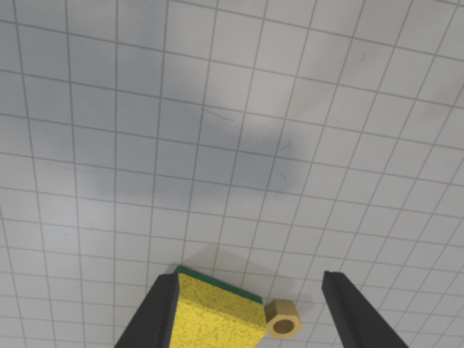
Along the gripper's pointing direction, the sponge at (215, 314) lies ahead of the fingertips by 39 millimetres.
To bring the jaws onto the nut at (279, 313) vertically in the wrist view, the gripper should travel 92 millimetres down.
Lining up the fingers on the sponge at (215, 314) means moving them 18 millimetres to the left and 69 millimetres down.
